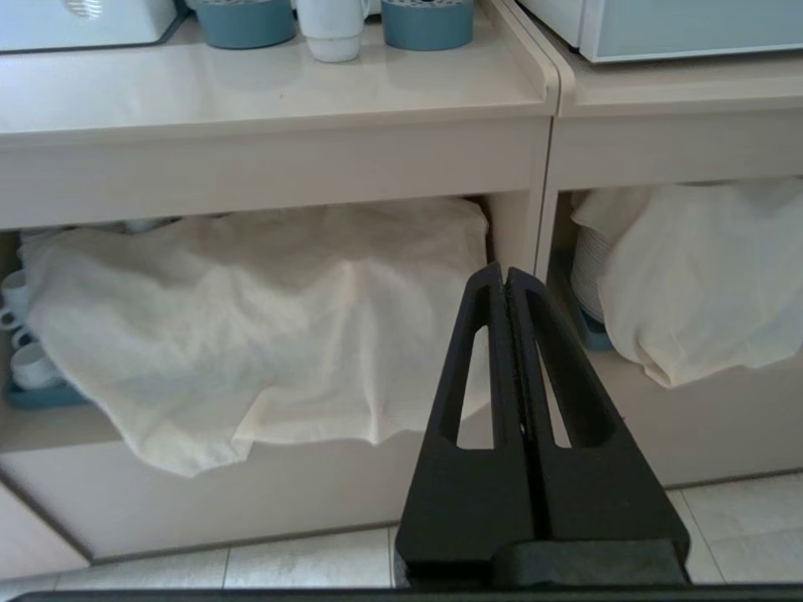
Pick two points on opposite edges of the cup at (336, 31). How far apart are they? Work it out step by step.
Actual span ≈ 6.9 cm
Opposite edges: (301, 31), (362, 31)
Span in the image = 362 - 301 = 61 px
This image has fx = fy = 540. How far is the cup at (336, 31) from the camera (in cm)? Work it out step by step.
Depth = focal length * actual span / span in the image = 540 * 6.9 / 61 = 61.1 cm
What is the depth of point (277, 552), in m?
1.087
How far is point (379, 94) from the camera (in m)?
0.571
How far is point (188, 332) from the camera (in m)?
0.811
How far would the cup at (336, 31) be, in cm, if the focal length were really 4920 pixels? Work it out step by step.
Depth = focal length * actual span / span in the image = 4920 * 6.9 / 61 = 556.5 cm
